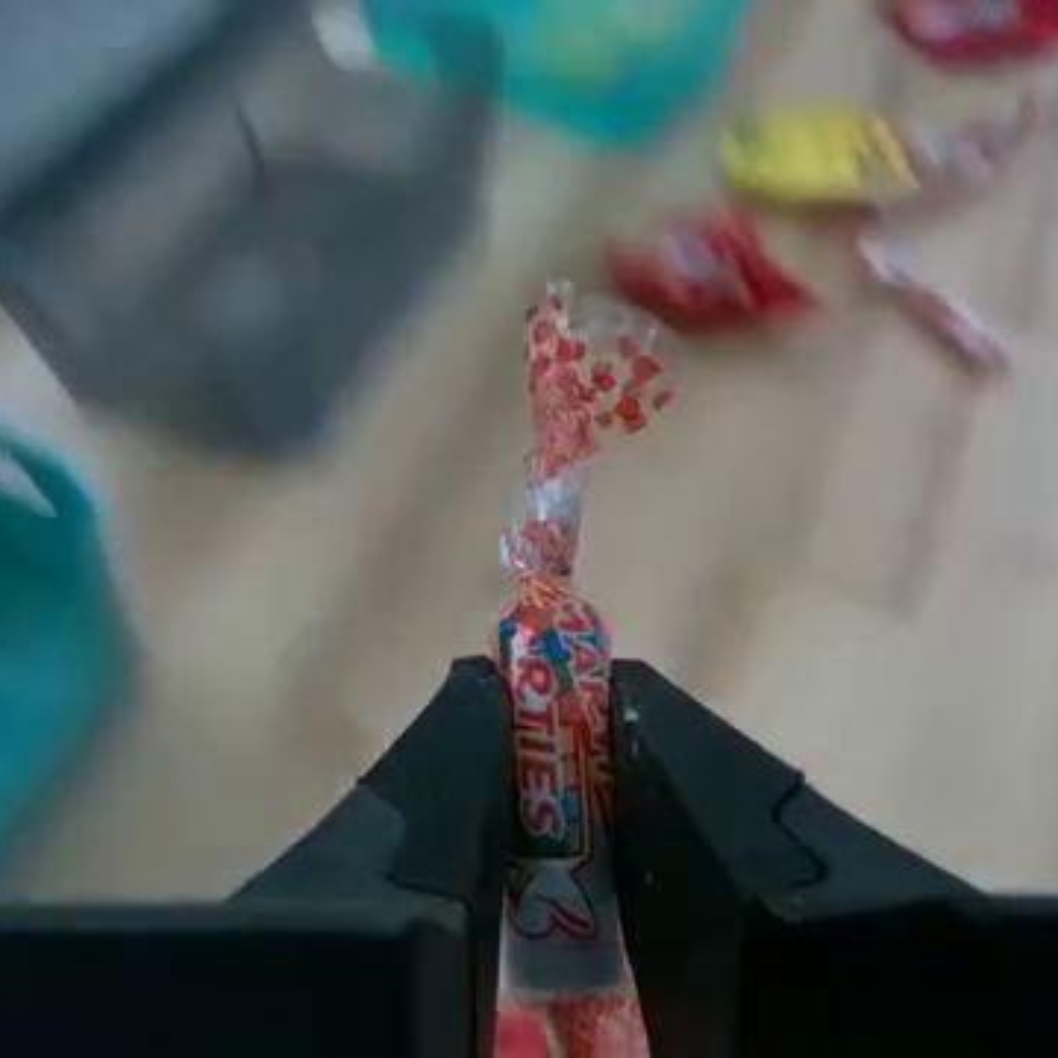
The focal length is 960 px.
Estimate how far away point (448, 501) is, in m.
0.35
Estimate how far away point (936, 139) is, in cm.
45.3
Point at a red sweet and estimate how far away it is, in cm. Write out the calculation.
Pixel: (703, 280)
Endpoints: (619, 292), (775, 264)
Apparent size = √((775 - 619)² + (292 - 264)²) = 158 px
True size ≈ 6.2 cm
Depth = focal length · true size / apparent size = 960 · 6.2 / 158 = 37.7 cm
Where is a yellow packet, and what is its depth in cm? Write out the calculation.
Pixel: (821, 157)
Endpoints: (721, 155), (909, 155)
Apparent size = 909 - 721 = 188 px
True size ≈ 8.5 cm
Depth = focal length · true size / apparent size = 960 · 8.5 / 188 = 43.4 cm
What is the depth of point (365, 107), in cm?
43.6
